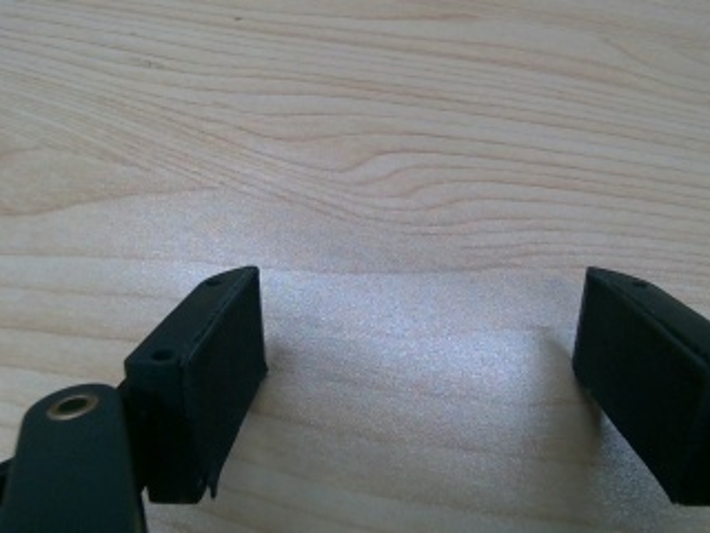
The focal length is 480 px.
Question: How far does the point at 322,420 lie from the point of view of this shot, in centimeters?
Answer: 10 cm.

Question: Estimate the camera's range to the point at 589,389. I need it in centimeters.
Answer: 10 cm.

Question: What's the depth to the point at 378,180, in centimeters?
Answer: 13 cm.

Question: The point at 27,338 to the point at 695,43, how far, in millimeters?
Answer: 210 mm.

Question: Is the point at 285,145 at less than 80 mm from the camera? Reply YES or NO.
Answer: NO.

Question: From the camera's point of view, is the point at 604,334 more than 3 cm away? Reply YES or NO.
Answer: YES.

